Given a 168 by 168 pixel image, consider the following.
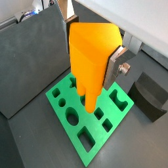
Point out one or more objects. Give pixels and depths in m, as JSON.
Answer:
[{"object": "flat bright green plastic board", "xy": [88, 121], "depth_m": 0.333}]

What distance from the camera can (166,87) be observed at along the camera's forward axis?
1.475ft

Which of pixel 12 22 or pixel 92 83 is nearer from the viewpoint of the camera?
pixel 92 83

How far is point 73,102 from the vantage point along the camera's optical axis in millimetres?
361

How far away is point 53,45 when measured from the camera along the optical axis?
43.5cm

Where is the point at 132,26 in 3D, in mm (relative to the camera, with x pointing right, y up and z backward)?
(32, 28, -65)

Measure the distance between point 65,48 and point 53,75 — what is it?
0.344ft

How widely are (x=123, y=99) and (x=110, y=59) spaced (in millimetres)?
289

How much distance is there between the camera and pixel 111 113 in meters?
0.345

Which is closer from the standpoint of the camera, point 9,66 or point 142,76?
point 9,66

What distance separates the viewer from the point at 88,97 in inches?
6.43

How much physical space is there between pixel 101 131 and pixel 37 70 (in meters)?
0.300

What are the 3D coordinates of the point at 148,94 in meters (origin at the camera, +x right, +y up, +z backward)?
(0.277, -0.030, -0.424)

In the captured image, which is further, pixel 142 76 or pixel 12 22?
pixel 12 22

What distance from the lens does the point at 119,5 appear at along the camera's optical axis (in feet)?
0.213

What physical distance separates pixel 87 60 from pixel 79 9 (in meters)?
0.419

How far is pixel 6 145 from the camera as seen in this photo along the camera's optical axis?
30.2 cm

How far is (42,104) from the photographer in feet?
1.348
